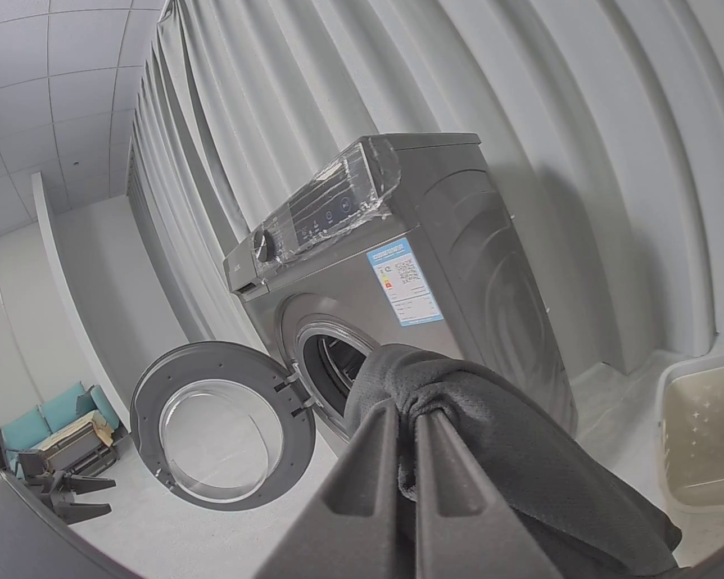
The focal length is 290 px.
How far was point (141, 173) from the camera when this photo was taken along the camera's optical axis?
2.42 m

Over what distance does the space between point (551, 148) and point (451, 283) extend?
56.0 centimetres

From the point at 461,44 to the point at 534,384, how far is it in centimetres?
90.1

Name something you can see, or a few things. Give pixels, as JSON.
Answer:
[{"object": "garment", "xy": [534, 483]}]

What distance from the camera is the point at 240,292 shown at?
0.74 m

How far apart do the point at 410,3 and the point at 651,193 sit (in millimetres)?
876

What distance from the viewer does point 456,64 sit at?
0.64 metres

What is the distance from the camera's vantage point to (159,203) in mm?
2203

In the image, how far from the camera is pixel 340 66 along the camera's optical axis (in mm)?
902

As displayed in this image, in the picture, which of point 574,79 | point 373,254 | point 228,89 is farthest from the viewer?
point 228,89

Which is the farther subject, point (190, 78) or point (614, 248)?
point (190, 78)

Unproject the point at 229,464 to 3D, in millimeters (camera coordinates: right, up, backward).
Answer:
(-342, -447, -671)

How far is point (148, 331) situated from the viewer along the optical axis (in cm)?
357.5

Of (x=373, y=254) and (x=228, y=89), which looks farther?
(x=228, y=89)

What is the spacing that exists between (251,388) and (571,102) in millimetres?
1077

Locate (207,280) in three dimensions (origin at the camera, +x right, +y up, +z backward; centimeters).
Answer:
(-113.6, 4.2, -204.8)

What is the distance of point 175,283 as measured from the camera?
120.04 inches

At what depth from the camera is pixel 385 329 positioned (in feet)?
1.41
